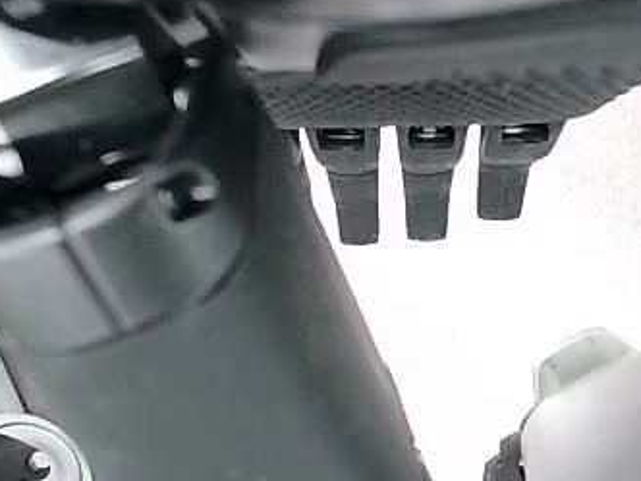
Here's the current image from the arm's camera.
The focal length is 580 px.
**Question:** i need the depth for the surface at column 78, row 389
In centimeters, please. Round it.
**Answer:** About 6cm.

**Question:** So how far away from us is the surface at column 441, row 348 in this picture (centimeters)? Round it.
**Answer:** 51cm or so.

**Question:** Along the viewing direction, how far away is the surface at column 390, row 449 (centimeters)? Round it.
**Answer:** Somewhere near 8cm.

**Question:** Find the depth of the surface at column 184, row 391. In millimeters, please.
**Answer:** It's 61mm away.

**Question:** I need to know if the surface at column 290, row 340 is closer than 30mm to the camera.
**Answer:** No

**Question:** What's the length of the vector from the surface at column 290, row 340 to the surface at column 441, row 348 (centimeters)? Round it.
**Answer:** Estimated: 47cm.

